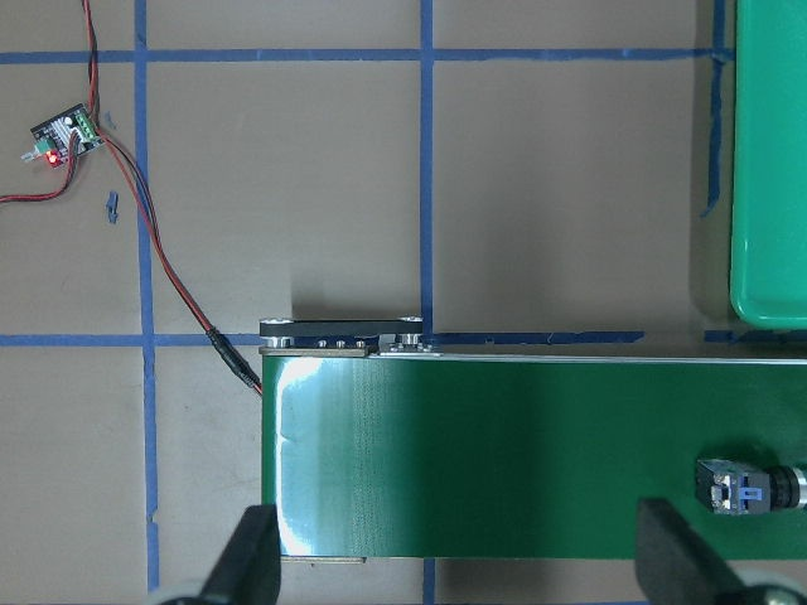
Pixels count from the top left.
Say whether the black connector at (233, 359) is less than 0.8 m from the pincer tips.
Yes

